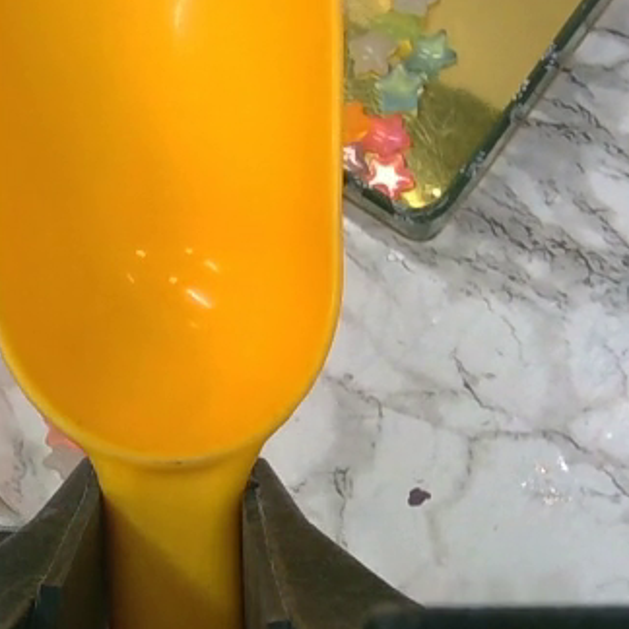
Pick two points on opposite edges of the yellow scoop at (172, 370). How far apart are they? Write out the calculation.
True size: about 5.0 cm
Edges: (12, 370), (317, 370)
Size in pixels = 317 - 12 = 305 px
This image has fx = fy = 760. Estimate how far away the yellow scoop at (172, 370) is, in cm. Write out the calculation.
Distance = focal length * true size / size in pixels = 760 * 5.0 / 305 = 12.5 cm
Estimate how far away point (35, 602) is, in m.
0.08
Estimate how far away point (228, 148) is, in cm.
13.6
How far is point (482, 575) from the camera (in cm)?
32.3
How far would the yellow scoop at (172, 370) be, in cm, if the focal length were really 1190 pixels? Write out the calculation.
Distance = focal length * true size / size in pixels = 1190 * 5.0 / 305 = 19.5 cm
